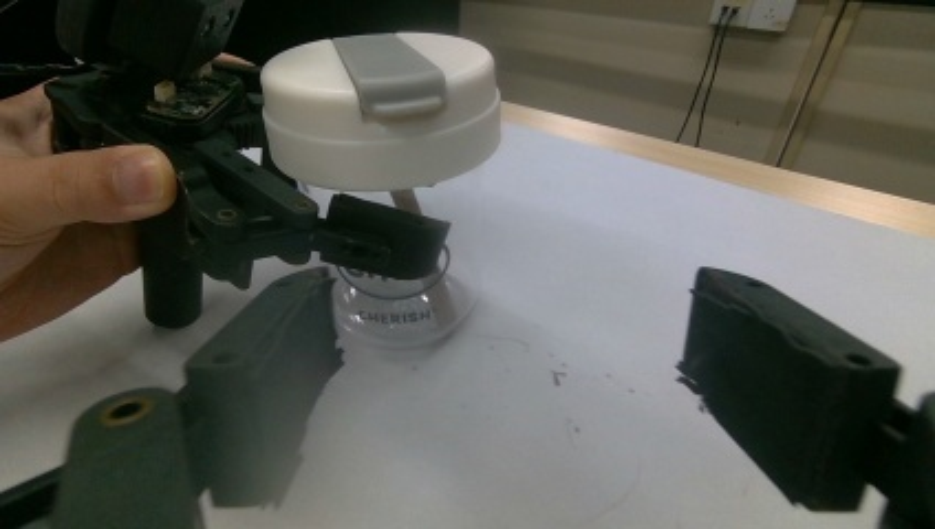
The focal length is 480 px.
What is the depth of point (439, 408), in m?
0.184
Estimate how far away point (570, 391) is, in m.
0.190
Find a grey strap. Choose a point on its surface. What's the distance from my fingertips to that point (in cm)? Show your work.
Where the fingertips would meet: pixel (504, 300), depth ≈ 11.2 cm
Grey strap: pixel (391, 73), depth ≈ 13.6 cm
Ahead = object depth - fingertip depth = 13.6 - 11.2 = 2.4 cm
Right of the fingertips ≈ -3.0 cm
Down from the fingertips ≈ -6.3 cm
Total distance = √(ahead² + right² + down²) = √(2.4² + (-3.0)² + (-6.3)²) = 7.4 cm
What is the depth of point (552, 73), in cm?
148.6
